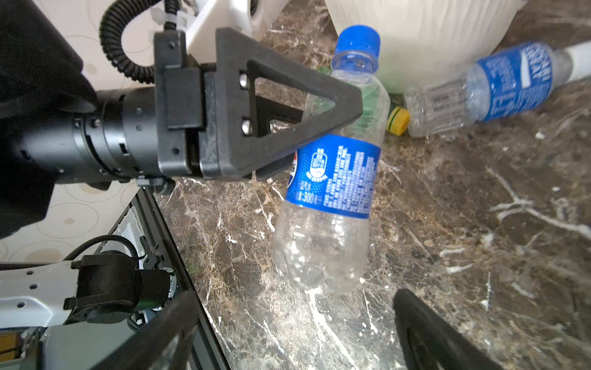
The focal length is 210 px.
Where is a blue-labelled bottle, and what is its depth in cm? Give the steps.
Location: (512, 80)
Opposite edges: (489, 56), (509, 115)
Apparent size = √((509 - 489)² + (115 - 56)²) = 62 px
Physical size ≈ 6.1 cm
Depth = focal length · physical size / apparent size = 210 · 6.1 / 62 = 20.7 cm
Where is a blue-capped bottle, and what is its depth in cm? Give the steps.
Location: (321, 238)
Opposite edges: (314, 288), (352, 26)
Apparent size = √((352 - 314)² + (288 - 26)²) = 265 px
Physical size ≈ 16.4 cm
Depth = focal length · physical size / apparent size = 210 · 16.4 / 265 = 13.0 cm
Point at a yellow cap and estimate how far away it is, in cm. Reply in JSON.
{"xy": [399, 118], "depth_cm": 26.1}
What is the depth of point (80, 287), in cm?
27.5
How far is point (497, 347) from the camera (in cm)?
19.0
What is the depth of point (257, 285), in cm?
32.1
